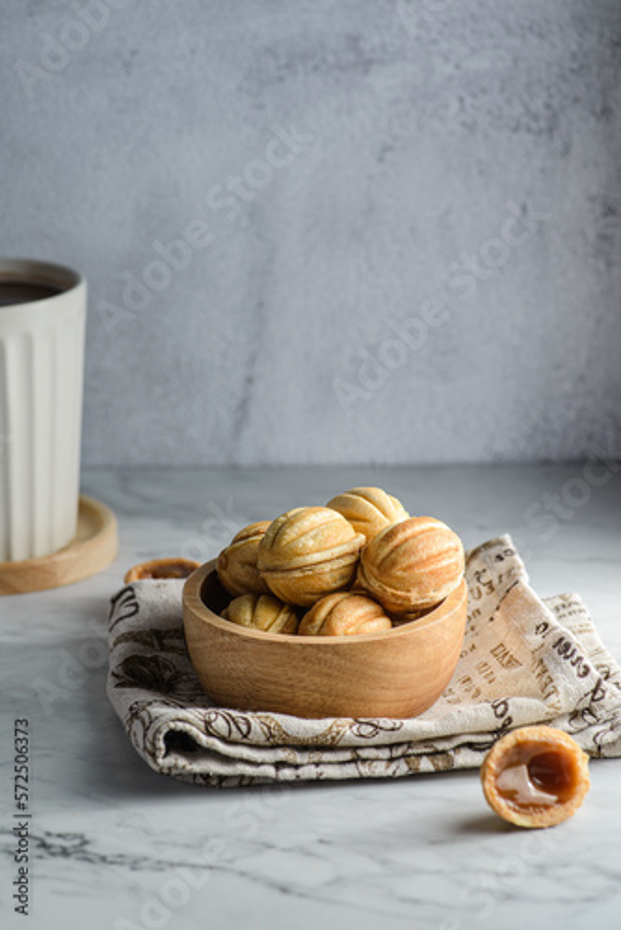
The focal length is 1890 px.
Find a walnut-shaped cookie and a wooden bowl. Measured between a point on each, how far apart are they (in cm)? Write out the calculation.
Walnut-shaped cookie: pixel (309, 555), depth ~ 73.5 cm
Wooden bowl: pixel (322, 661), depth ~ 72.1 cm
Difference across the image ~ 4.0 cm
Depth difference = 73.5 - 72.1 = 1.4 cm
Straight-line distance = sqrt(difference across the image**2 + depth difference**2) = sqrt(4.0**2 + 1.4**2) = 4.2 cm
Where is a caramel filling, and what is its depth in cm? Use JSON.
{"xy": [538, 776], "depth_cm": 70.7}
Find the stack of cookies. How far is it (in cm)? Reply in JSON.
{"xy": [339, 568], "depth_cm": 74.2}
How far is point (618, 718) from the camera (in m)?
0.745
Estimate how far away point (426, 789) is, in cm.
72.4
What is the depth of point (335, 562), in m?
0.742
